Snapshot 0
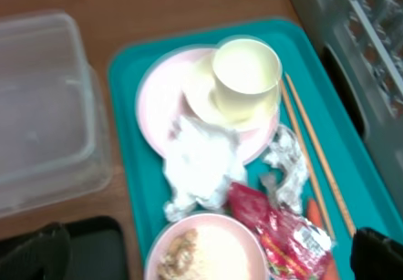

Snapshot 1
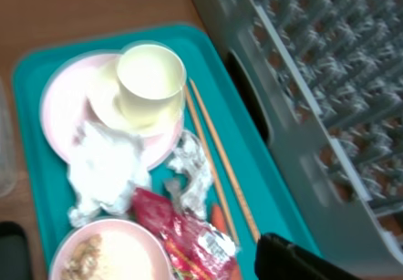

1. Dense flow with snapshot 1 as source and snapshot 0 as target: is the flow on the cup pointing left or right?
right
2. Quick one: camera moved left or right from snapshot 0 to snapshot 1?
right
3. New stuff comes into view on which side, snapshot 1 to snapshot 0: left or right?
left
